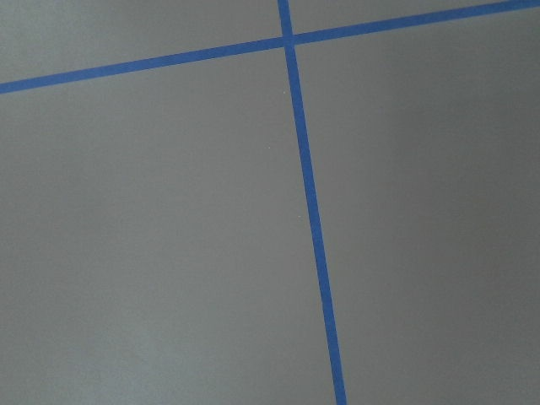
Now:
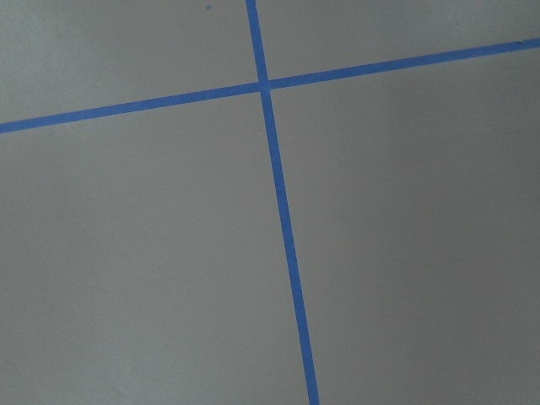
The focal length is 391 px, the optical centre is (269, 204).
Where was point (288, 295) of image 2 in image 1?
[311, 262]
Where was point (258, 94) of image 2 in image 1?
[282, 49]
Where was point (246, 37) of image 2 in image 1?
out of view
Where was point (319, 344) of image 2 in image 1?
[343, 312]
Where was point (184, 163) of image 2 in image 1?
[204, 123]
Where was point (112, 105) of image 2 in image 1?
[128, 61]
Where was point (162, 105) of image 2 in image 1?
[180, 62]
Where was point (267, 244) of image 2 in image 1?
[291, 209]
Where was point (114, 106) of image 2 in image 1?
[130, 63]
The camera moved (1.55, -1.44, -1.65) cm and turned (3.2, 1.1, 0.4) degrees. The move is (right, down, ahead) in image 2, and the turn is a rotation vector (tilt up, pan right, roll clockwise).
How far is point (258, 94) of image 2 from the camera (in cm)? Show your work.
In image 1: (282, 49)
Lens distortion: small
Without the rotation = (282, 49) rotated by (-3.2, -1.1, -0.4) degrees = (273, 74)
Disparity in y = 74 - 94 = -20 px
Pixels from centre = 74 - 204 = -130 px
Depth = (focal length · move down - pixels from centre · move ahead) / disparity = (391 · (-1.44) - (-130) · (-1.65)) / (-20) = (-563.04 - 214.5) / (-20) = -777.54 / (-20) = 38.9 cm
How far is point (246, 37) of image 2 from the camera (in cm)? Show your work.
In image 1: out of view, so can't triangulate
Estimated depth ≈ 39.7 cm
